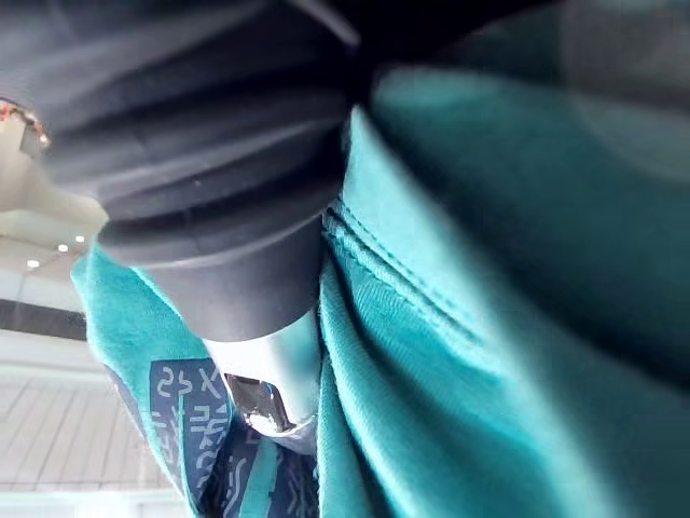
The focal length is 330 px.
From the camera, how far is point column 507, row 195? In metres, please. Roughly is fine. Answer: 0.06 metres.
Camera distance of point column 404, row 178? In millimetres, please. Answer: 62 millimetres.
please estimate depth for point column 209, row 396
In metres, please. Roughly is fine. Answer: 0.10 metres.
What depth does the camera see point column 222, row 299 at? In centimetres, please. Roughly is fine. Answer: 7 centimetres.
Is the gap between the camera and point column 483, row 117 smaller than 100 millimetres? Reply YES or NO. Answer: YES.
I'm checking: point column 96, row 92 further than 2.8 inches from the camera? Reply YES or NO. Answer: NO.
